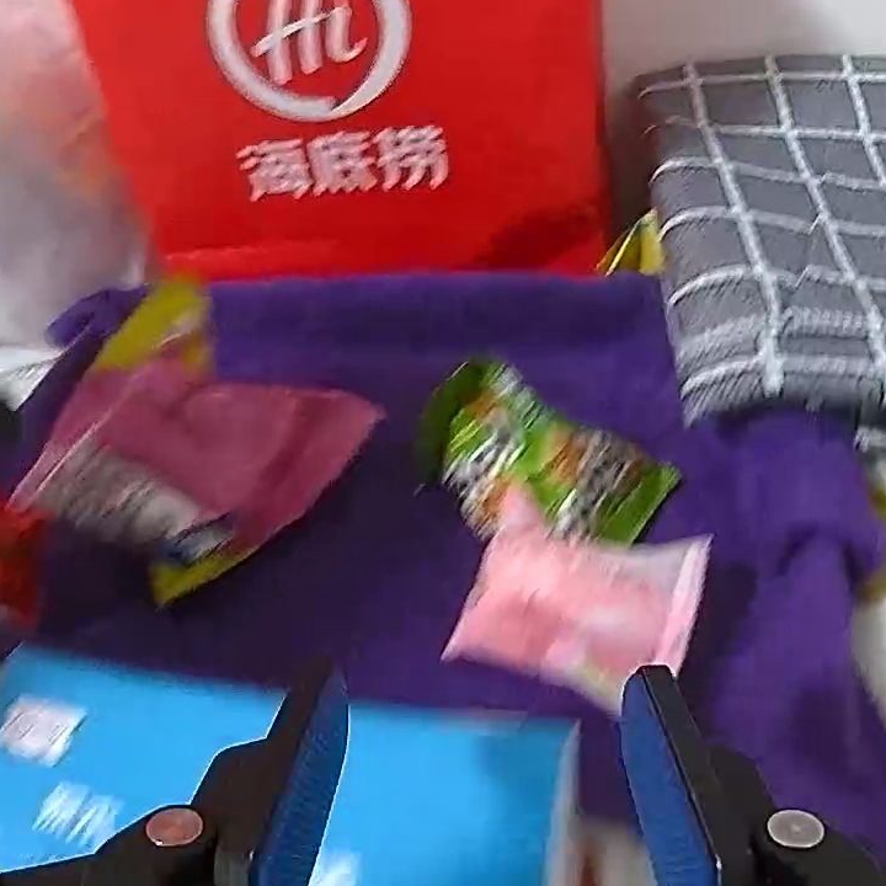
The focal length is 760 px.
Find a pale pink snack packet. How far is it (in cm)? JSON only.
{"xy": [581, 617], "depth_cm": 20.5}
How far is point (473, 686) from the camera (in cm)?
22.1
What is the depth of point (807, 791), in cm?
15.9
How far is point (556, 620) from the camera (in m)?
0.207
